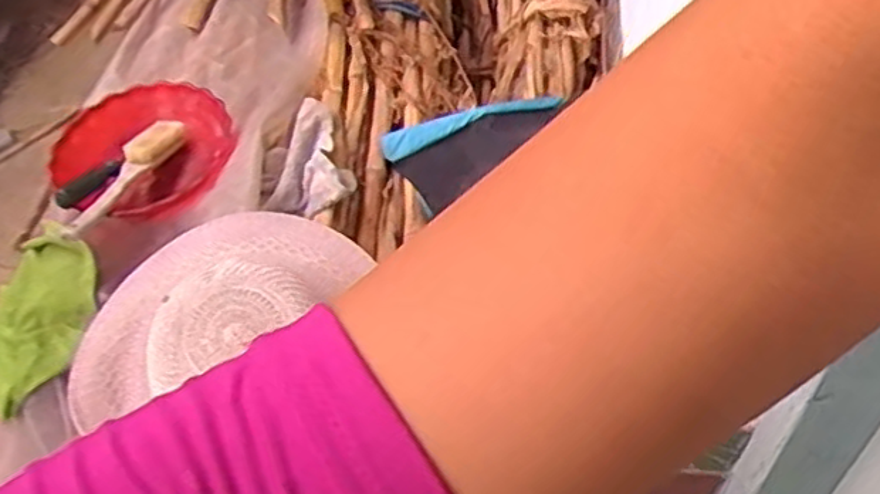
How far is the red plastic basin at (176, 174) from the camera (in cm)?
104.4
